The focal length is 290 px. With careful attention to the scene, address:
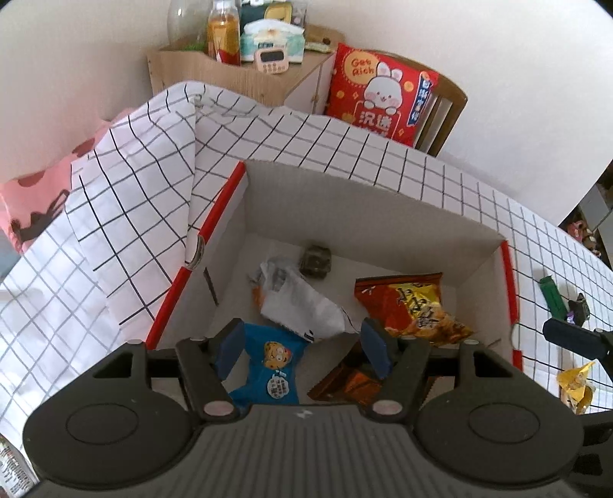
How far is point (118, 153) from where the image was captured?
0.357 m

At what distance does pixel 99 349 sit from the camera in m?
0.227

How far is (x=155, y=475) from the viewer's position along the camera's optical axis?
35mm

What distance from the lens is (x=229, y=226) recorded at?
0.245 meters

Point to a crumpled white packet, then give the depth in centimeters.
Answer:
(302, 302), 25.5 centimeters

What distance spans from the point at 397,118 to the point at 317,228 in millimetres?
752

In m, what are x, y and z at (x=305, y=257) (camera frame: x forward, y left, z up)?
(0.297, -0.002, -0.002)

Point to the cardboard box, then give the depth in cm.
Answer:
[383, 214], 26.7 cm

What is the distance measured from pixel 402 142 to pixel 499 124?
1.398ft

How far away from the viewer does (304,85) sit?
58.7 cm

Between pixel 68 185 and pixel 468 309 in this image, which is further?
pixel 68 185

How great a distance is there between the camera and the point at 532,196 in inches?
38.76

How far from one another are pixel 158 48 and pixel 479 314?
2.509 feet

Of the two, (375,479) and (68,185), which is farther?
(68,185)

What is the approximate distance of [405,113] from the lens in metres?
0.830

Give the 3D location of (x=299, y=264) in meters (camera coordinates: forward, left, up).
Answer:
(0.306, 0.004, -0.009)

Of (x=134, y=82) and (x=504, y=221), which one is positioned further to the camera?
(x=134, y=82)

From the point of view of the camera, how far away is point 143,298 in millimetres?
265

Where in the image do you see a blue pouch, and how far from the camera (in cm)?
[274, 364], 21.8 cm

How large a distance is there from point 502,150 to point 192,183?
3.752ft
